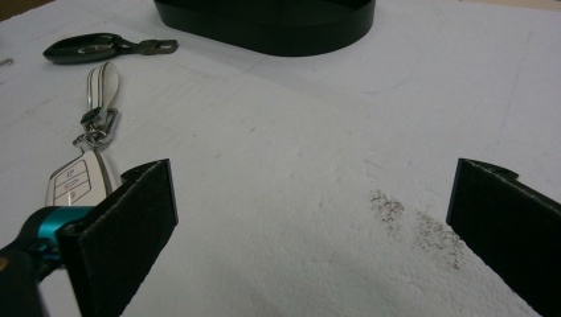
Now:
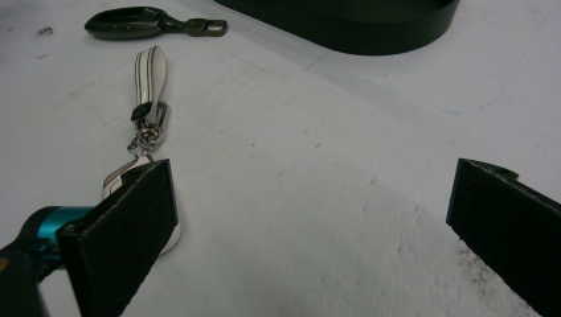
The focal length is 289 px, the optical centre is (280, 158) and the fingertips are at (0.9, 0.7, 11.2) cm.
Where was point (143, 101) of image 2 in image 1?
[93, 107]
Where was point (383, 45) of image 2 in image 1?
[312, 46]
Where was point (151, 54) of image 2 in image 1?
[103, 69]
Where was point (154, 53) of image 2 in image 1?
[105, 68]
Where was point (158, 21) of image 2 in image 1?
[112, 44]
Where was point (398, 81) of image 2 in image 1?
[326, 73]
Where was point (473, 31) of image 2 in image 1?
[390, 31]
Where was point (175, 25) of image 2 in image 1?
[130, 47]
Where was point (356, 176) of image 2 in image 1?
[285, 150]
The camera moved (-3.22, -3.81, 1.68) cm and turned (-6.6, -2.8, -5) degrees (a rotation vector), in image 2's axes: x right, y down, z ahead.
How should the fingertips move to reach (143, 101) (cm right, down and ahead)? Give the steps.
In image 1: (93, 107)
Lens distortion: small
Without the rotation = (93, 107) rotated by (6.6, 2.8, 5) degrees = (114, 58)
Disparity in y = 58 - 101 = -43 px
Pixels from centre = 58 - 158 = -100 px
Depth = (focal length * move down - pixels from centre * move ahead) / disparity = (289 * (-3.81) - (-100) * 1.68) / (-43) = (-1101.09 - (-168)) / (-43) = -933.09 / (-43) = 21.7 cm
Right of the camera = (x - centre x) * depth / focal length = (143 - 280) * 21.7 / 289 = -10.3 cm
Down from the camera = (y - centre y) * depth / focal length = (101 - 158) * 21.7 / 289 = -4.3 cm
Offset = (right, down, depth) - fingertips = (-10.3, -4.3, 21.7) - (0.9, 0.7, 11.2) = (-11.2, -5.0, 10.5) cm
Is that point where the fingertips would close? no
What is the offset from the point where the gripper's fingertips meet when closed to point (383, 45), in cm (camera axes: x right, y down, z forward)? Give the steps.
In image 1: (312, 46)
Lens distortion: small
Without the rotation = (312, 46) rotated by (6.6, 2.8, 5) degrees = (340, 9)
Disparity in x = 340 - 383 = -43 px
Pixels from centre = 340 - 280 = 60 px
Depth = (focal length * move right - pixels from centre * move ahead) / disparity = (289 * (-3.22) - 60 * 1.68) / (-43) = (-930.58 - 100.8) / (-43) = -1031.38 / (-43) = 24.0 cm
Right of the camera = (x - centre x) * depth / focal length = (383 - 280) * 24.0 / 289 = 8.6 cm
Down from the camera = (y - centre y) * depth / focal length = (45 - 158) * 24.0 / 289 = -9.4 cm
Offset = (right, down, depth) - fingertips = (8.6, -9.4, 24.0) - (0.9, 0.7, 11.2) = (7.7, -10.1, 12.8) cm
Is that point where the fingertips would close? no
